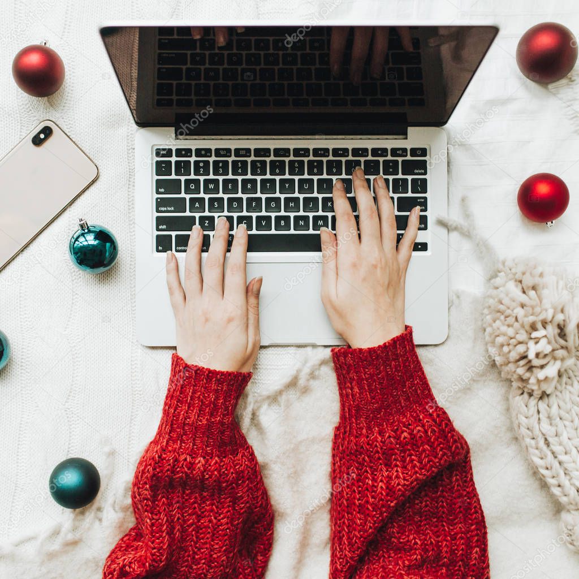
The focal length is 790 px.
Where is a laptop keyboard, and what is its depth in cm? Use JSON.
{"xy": [275, 191], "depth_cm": 80.6}
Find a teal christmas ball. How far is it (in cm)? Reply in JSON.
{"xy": [93, 247], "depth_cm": 79.4}
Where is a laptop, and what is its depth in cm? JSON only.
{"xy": [288, 155], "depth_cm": 80.8}
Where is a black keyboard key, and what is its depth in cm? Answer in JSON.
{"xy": [284, 241], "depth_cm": 80.8}
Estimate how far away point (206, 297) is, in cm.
80.8
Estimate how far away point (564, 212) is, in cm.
84.1
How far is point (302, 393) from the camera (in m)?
0.84
